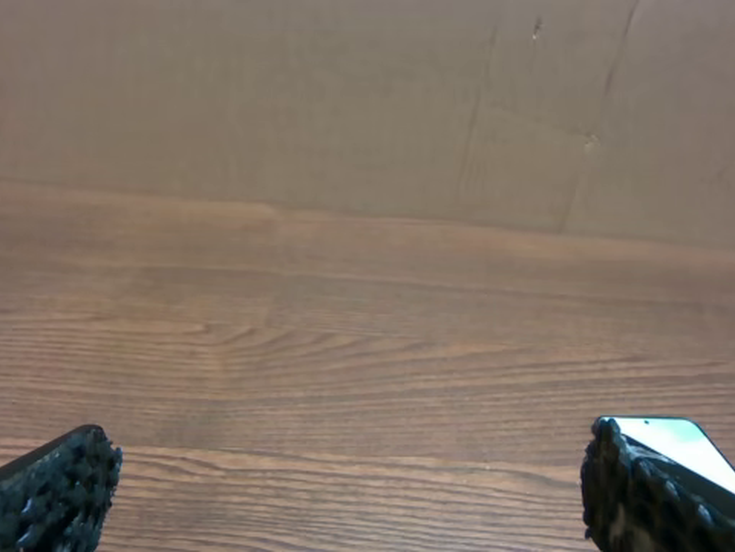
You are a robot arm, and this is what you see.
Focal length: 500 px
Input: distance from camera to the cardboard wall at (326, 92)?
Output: Roughly 556 mm from the viewpoint.
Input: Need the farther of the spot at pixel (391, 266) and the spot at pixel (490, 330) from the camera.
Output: The spot at pixel (391, 266) is more distant.
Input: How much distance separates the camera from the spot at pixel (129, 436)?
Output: Close to 291 mm.
